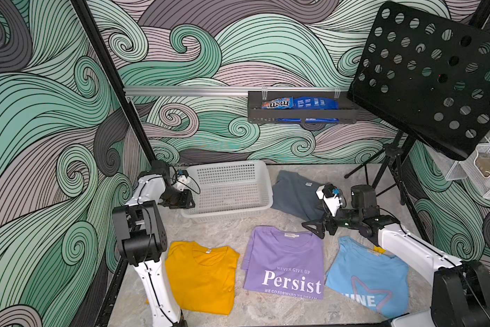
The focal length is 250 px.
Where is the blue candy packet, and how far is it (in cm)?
(309, 103), 93.6 cm
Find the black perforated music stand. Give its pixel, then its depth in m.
(428, 76), 0.660 m
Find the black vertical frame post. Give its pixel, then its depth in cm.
(87, 12), 76.5 cm
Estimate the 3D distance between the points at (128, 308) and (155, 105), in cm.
75.4
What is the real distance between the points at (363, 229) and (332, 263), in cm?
30.0
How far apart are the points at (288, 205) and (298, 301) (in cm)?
36.7
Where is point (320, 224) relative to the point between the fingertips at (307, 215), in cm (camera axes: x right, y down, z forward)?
2.1, 1.5, -10.3
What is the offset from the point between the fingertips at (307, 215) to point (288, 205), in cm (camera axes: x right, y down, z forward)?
-5.0, -1.5, 20.3
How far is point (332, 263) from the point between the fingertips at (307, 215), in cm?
21.5
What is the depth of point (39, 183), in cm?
63.2
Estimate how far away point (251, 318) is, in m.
0.802
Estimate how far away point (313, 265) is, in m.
0.903
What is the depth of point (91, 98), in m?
0.827
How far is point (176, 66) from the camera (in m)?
0.923
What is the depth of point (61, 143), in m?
0.703
